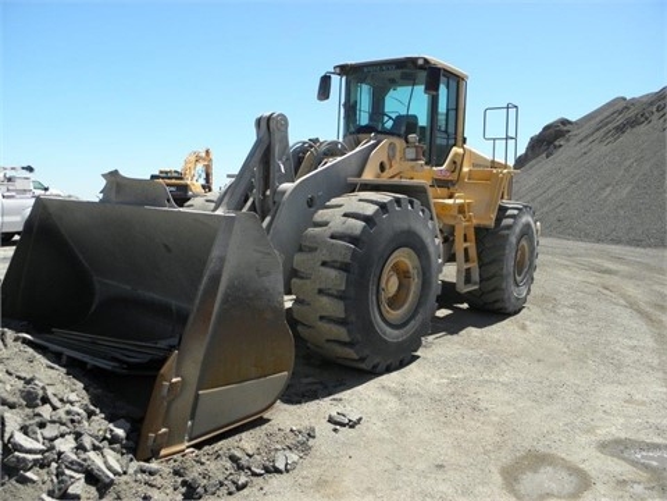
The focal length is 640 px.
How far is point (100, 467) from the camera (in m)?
3.270
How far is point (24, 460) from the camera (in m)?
3.141
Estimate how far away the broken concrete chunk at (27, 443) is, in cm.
320.9
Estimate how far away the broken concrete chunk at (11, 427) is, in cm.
330.1
